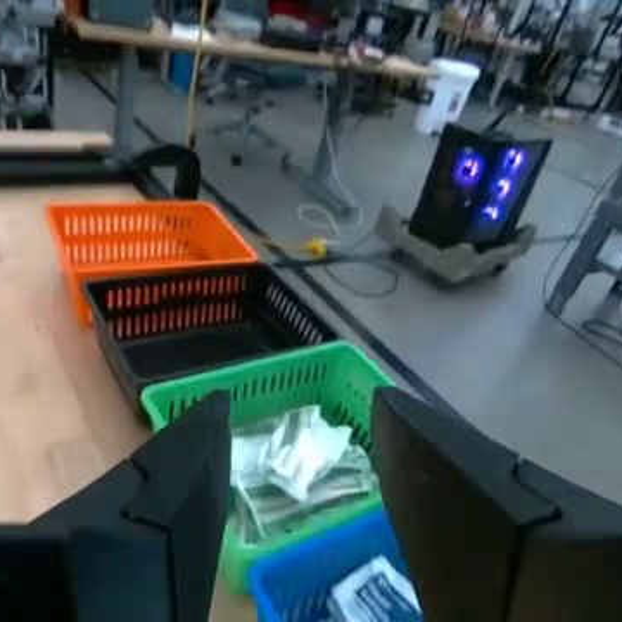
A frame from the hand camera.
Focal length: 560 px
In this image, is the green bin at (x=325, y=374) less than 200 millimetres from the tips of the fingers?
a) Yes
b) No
b
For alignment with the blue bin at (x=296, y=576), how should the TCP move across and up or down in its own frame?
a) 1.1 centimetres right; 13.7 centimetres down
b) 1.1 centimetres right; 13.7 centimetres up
a
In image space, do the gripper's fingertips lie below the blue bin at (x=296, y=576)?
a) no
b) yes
a
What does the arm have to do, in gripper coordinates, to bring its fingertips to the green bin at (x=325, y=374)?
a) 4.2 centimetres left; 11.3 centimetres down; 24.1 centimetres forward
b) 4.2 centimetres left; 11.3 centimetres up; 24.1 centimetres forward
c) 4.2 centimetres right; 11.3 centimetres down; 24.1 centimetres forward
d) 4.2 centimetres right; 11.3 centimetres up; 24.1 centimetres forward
c
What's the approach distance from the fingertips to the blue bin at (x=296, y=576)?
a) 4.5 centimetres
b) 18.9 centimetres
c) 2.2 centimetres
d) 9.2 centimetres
d
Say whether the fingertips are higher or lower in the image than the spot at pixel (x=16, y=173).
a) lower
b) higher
a
